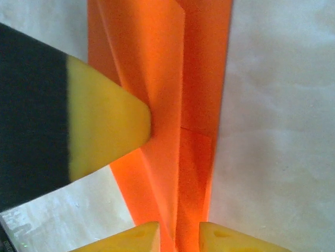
how far is the paper plane at pixel x=196, y=71 off the gripper centerline, left or right?
right: 0.7 centimeters
In the approach direction, what's the distance between the fingertips and the paper plane at pixel x=196, y=71?
(1) 2.6 centimeters
(2) 1.2 centimeters
(3) 0.3 centimeters
(4) 0.6 centimeters
(1) 2.6 centimeters
What is the vertical displacement of the paper plane at pixel x=196, y=71 from the gripper axis in the end effector's frame?
(1) down: 5.9 centimeters
(2) up: 5.9 centimeters
(2) up: 5.9 centimeters
